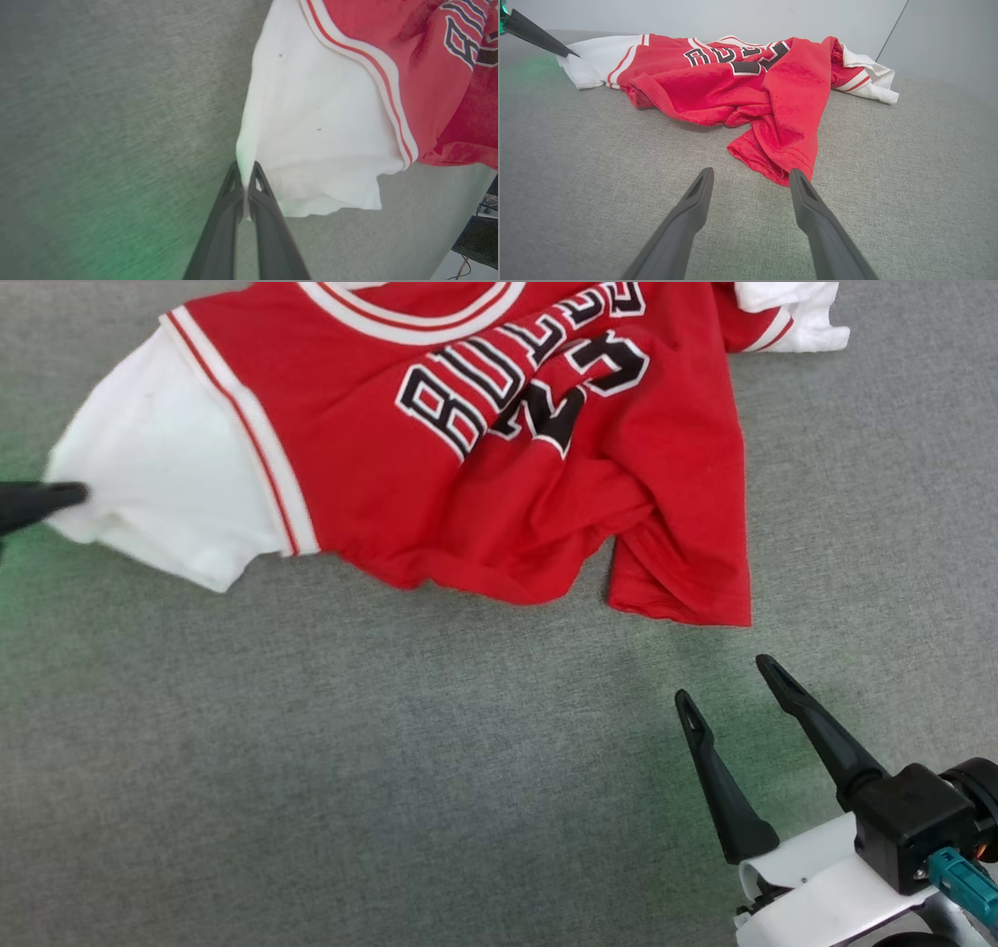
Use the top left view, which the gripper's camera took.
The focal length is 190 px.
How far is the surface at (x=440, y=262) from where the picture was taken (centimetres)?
25.4
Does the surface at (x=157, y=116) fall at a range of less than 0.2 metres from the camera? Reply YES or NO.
YES
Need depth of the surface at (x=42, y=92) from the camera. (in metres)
0.084
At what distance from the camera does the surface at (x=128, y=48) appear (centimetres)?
9.7
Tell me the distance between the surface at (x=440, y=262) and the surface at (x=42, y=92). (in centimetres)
45.2
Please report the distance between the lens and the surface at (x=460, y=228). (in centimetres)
27.8
